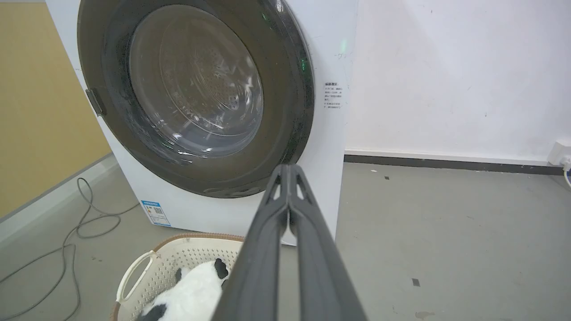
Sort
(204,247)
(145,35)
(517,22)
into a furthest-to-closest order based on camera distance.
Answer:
(517,22), (204,247), (145,35)

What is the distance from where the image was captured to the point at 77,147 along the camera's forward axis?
3.148 ft

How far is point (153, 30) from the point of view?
407 millimetres

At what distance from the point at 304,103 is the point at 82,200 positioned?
43.67 inches

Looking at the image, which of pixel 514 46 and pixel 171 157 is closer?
pixel 171 157

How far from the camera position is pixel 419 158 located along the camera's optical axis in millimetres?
937

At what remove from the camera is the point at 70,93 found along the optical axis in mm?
911

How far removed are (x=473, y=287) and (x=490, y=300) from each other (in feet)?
0.133

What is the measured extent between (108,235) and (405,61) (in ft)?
3.999

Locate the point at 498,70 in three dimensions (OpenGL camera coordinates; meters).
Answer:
(0.745, 0.310, -0.722)

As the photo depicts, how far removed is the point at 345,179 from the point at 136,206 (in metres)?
0.865

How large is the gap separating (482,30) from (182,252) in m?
1.130

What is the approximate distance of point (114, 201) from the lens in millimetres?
908

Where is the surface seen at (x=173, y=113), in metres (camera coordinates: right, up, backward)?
(-0.270, 0.112, -0.533)

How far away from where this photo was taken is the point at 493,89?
2.479 feet

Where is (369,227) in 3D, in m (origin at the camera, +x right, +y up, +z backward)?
(0.279, -0.225, -0.716)

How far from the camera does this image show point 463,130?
2.784ft

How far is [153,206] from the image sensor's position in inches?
26.71

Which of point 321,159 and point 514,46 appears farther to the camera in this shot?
point 514,46

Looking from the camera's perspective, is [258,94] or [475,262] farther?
[475,262]

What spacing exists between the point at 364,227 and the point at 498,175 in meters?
0.679

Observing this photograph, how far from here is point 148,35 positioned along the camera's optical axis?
0.416 meters

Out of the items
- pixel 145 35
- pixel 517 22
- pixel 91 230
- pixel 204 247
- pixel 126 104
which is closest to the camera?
pixel 145 35
